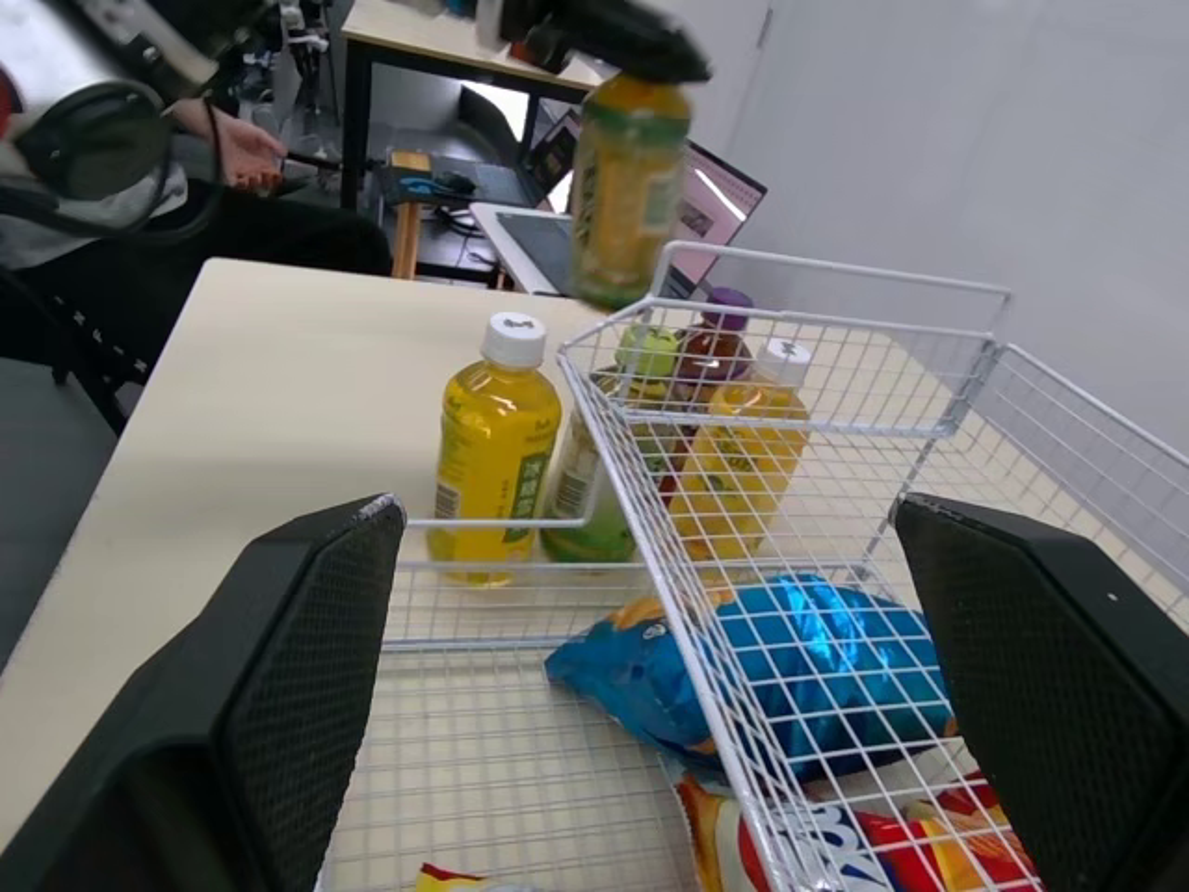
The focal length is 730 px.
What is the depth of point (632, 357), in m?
0.346
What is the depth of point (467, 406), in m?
0.384
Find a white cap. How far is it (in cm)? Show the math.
Pixel: (513, 342)
Endpoints: (483, 340), (545, 340)
Apparent span = 545 − 483 = 62 px
Actual span ≈ 3.2 cm
Distance from the camera = focal length × actual span / apparent span = 730 × 3.2 / 62 = 37.7 cm
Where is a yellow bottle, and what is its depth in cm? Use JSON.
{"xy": [502, 407], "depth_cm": 38.2}
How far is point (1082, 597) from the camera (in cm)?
6.8
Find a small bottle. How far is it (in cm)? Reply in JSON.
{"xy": [645, 354], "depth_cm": 35.1}
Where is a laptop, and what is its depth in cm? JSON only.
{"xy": [719, 199], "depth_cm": 119.0}
